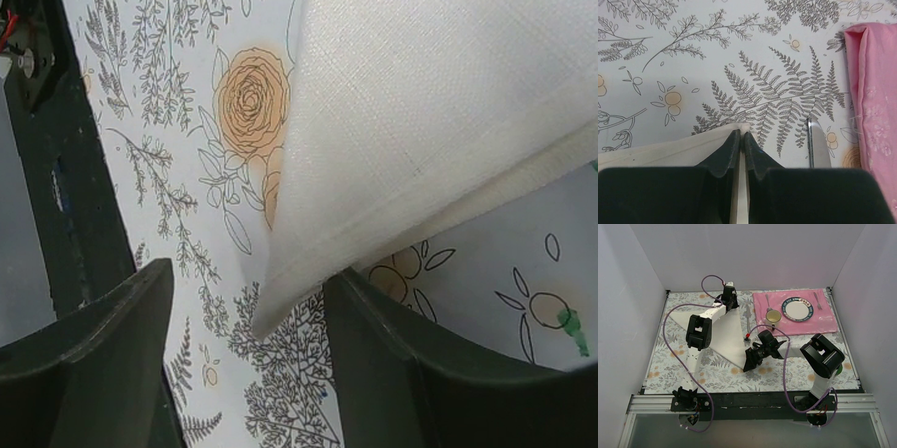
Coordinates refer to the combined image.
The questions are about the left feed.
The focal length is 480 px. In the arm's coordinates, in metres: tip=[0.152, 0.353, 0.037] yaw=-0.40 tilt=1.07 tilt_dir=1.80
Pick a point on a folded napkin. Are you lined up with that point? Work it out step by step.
Folded napkin: pixel (448, 68)
Going straight down, the gripper lands at: (269, 265)
Offset right in the image ≈ 0.056 m
Offset up in the image ≈ 0.056 m
Image right, in the arm's axes = (cos(yaw), sin(yaw)) = (cos(-0.40), sin(-0.40)) = (0.921, -0.389)
Image up, in the arm's axes = (-sin(yaw), cos(yaw)) = (0.389, 0.921)
Move = offset right × image right + offset up × image up = 0.056 × (0.921, -0.389) + 0.056 × (0.389, 0.921) = (0.073, 0.030) m
Goal = tip + move = (0.152, 0.353) + (0.073, 0.030) = (0.225, 0.383) m
Distance to move = √(0.073² + 0.030²) = 0.079 m
Lined up (within 0.02 m)? 0.079 ≥ 0.02, so no
